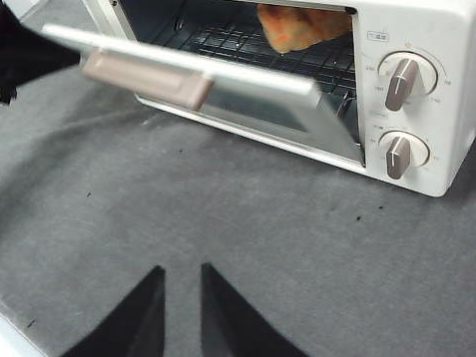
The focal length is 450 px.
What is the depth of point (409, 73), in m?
0.281
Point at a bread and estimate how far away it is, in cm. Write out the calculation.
Location: (301, 26)
Edges: (262, 27), (344, 34)
Span in the image = √((344 - 262)² + (34 - 27)²) = 82 px
Real span ≈ 6.7 cm
Distance = focal length · real span / span in the image = 450 · 6.7 / 82 = 36.8 cm
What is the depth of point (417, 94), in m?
0.298
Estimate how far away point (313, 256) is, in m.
0.399
